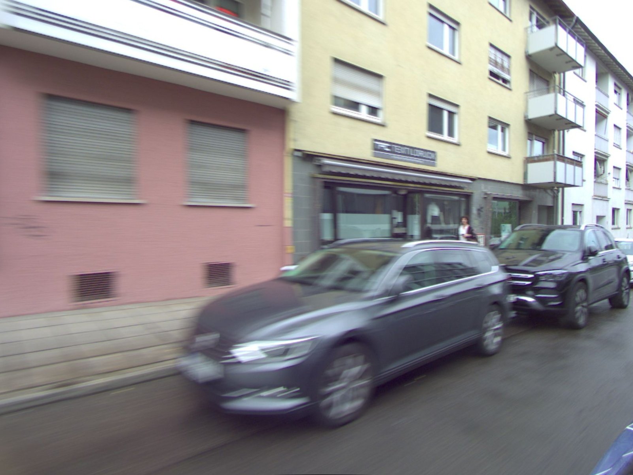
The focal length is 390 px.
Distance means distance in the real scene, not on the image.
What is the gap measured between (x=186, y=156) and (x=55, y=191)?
2182 millimetres

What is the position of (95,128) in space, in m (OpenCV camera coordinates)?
(-3.60, -1.71, 6.45)

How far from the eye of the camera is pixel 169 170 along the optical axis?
7116 mm

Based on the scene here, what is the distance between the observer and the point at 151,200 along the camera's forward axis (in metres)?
6.93

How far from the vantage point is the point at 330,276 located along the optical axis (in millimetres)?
5240

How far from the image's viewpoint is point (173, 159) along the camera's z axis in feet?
23.4

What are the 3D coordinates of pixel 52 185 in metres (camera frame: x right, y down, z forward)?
(-4.04, -0.77, 6.07)

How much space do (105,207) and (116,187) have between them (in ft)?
1.27

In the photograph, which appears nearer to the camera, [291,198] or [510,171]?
[291,198]

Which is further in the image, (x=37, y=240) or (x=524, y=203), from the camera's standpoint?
(x=524, y=203)

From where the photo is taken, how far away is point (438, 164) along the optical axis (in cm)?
1249

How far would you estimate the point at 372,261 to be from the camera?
5.25 meters

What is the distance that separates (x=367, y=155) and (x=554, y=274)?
539cm

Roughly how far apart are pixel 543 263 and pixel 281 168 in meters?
5.39

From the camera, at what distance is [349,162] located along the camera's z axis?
9.60m

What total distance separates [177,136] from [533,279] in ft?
21.7

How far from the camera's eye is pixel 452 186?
13167 millimetres

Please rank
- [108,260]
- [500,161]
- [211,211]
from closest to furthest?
[108,260] < [211,211] < [500,161]

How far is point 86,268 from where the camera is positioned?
20.7 feet

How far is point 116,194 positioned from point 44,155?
3.61 feet

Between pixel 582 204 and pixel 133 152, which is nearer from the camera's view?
pixel 133 152

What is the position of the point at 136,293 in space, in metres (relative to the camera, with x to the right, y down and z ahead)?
(-3.09, 0.93, 6.81)

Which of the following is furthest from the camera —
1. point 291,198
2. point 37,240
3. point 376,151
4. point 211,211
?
point 376,151
